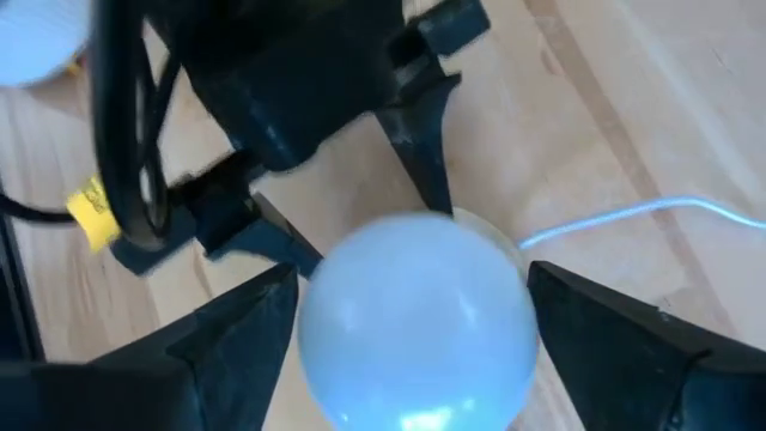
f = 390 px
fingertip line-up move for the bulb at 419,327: 0.2 centimetres left, 0.5 centimetres down
